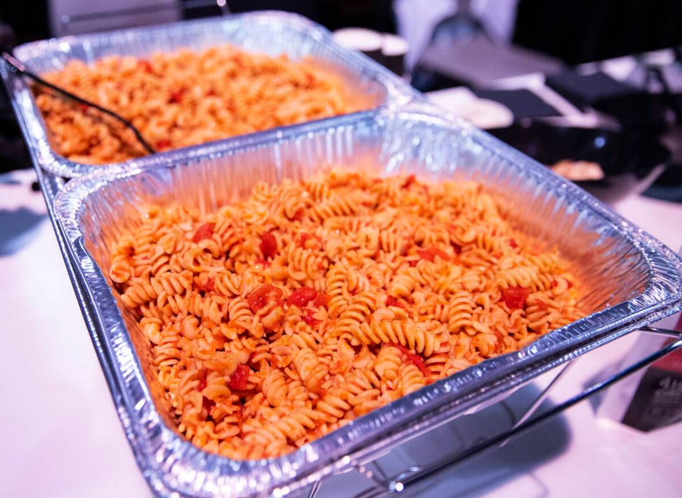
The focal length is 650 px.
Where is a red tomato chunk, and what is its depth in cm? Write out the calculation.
Position in the image: (412, 358)
Endpoints: (389, 342), (428, 372)
Apparent size = sqrt((428 - 389)**2 + (372 - 342)**2) = 49 px
Physical size ~ 2.5 cm
Distance = focal length * physical size / apparent size = 650 * 2.5 / 49 = 33.2 cm
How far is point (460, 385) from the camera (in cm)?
29.3
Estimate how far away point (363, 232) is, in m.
0.395
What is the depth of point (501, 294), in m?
0.372
